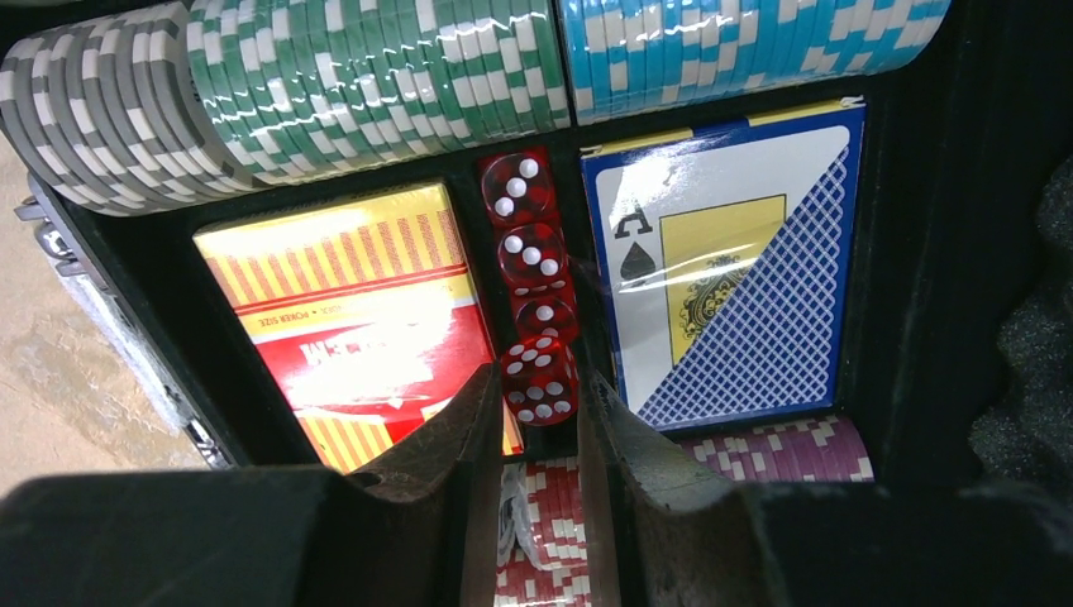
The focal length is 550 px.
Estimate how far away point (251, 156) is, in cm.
10.8
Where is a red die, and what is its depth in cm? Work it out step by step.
Position in the image: (538, 363)
Endpoints: (535, 336), (544, 425)
Apparent size = √((544 - 535)² + (425 - 336)²) = 89 px
Real size ≈ 2.3 cm
Distance = focal length · real size / apparent size = 550 · 2.3 / 89 = 14.2 cm
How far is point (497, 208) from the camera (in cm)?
13.3
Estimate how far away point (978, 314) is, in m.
0.134
